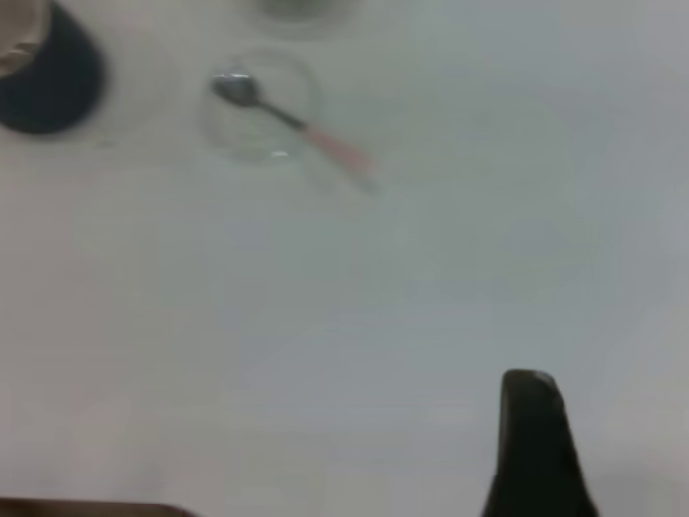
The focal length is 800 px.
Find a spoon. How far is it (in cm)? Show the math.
Pixel: (239, 89)
Edge pixels: (215, 75), (371, 165)
Span in pixels = sqrt((371 - 215)**2 + (165 - 75)**2) = 180 px
Physical span ~ 13.1 cm
Depth = focal length * physical span / span in pixels = 800 * 13.1 / 180 = 58.2 cm
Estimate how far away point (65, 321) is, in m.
0.540
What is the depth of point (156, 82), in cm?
58.1
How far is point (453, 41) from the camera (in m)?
0.572
